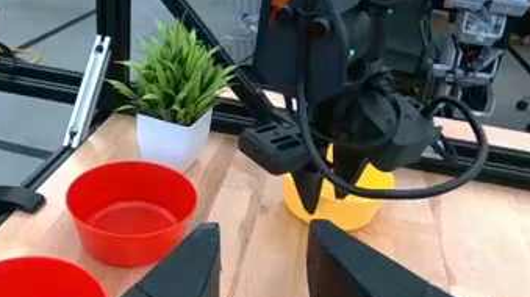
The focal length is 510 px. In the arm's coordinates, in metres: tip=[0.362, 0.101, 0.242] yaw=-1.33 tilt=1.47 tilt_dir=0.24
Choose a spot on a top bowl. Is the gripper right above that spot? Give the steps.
Top bowl: pixel (133, 197)
Going straight down, the gripper lands: below the image
Error right in the image ≈ -0.076 m
Error up in the image ≈ 0.355 m
Image right, in the arm's axes = (cos(yaw), sin(yaw)) = (cos(-1.33), sin(-1.33)) = (0.238, -0.971)
Image up, in the arm's axes = (-sin(yaw), cos(yaw)) = (0.971, 0.238)
Move = error right * image right + error up * image up = -0.076 * (0.238, -0.971) + 0.355 * (0.971, 0.238) = (0.327, 0.158) m
Goal = tip + move = (0.362, 0.101) + (0.327, 0.158) = (0.689, 0.259) m
Length of the move = sqrt(0.327^2 + 0.158^2) = 0.363 m
Lined up (within 0.02 m)? 0.363 >= 0.02, so no
